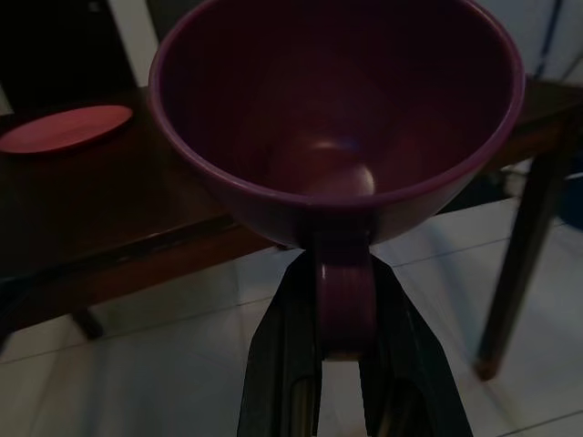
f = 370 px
Operator: Length of the straight line joining the cup located at (337,118) and pixel (161,70) (millimeters)? Answer in a sentence. If something is missing from the image, reply "skip".
Robot: My estimate is 86 mm.
Operator: Estimate the camera's range to pixel (182,36). Measure in millimeters. Answer in a sentence.
Robot: I'd say 94 mm.
